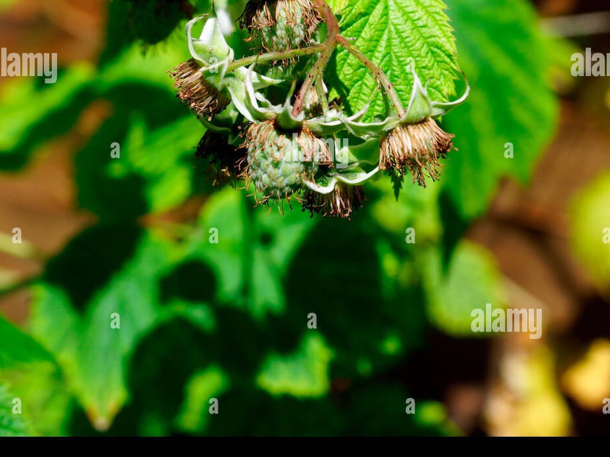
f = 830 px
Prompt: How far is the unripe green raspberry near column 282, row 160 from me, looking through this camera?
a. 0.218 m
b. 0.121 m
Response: b

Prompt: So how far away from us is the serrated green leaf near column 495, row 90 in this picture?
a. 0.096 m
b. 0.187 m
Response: b

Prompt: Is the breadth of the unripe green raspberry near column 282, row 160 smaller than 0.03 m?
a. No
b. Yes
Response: b

